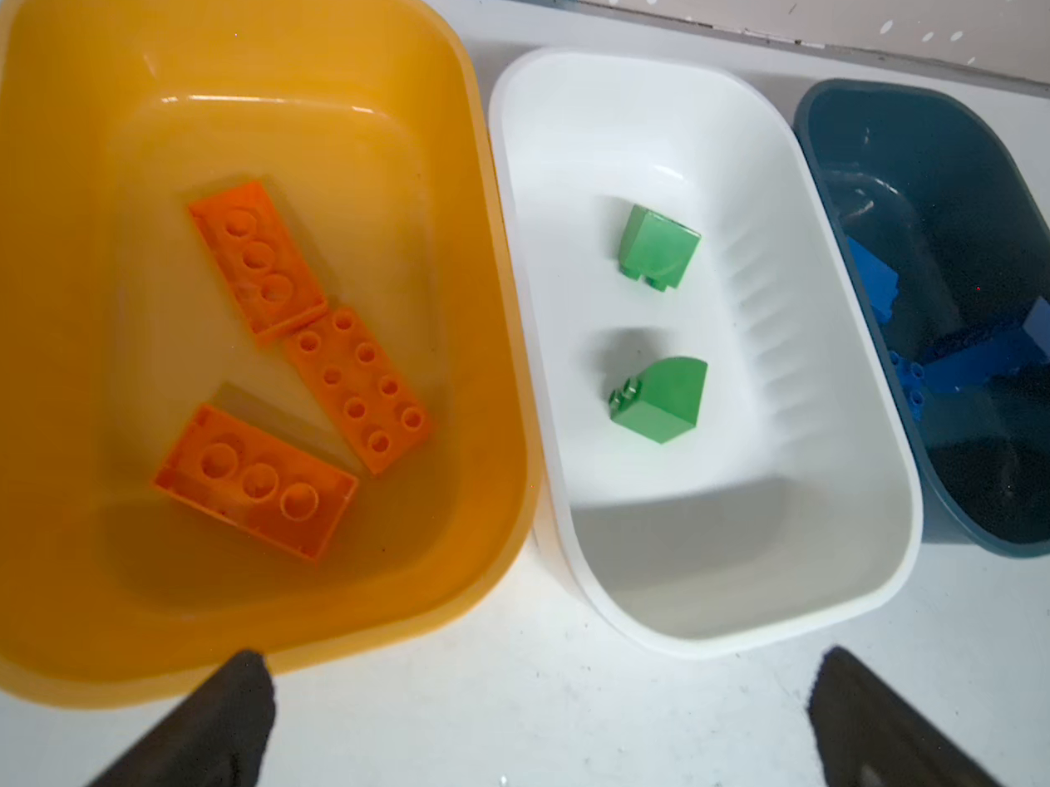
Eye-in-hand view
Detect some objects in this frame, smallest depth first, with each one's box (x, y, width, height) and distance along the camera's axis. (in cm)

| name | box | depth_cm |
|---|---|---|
| orange toy brick | [153, 405, 205, 155] | 20.8 |
| orange toy brick | [188, 182, 140, 160] | 23.2 |
| orange toy brick | [283, 307, 148, 168] | 23.4 |
| green toy brick | [609, 357, 98, 87] | 24.6 |
| white plastic bin | [489, 50, 432, 607] | 28.1 |
| green toy brick | [619, 205, 82, 87] | 28.8 |

